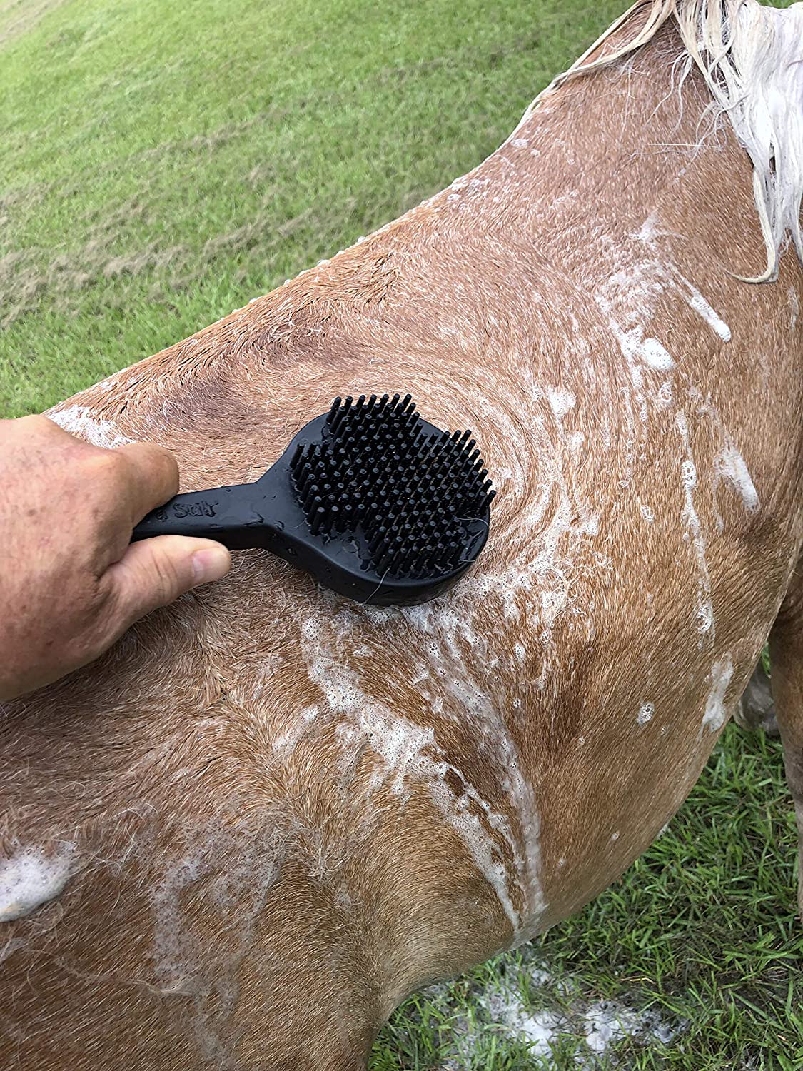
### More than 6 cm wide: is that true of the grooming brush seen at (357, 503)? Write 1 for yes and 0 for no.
1

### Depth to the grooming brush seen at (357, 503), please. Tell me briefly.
About 51.6 cm from the camera.

